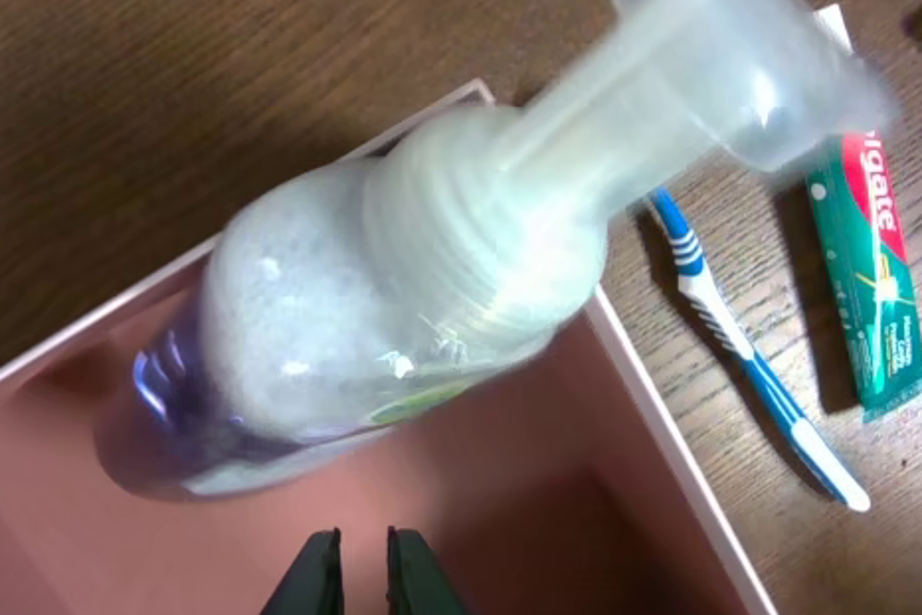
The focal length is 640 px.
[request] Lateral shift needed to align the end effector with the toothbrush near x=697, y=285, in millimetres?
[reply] It comes to 113 mm right.
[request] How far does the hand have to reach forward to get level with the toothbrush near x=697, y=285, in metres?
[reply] Approximately 0.135 m.
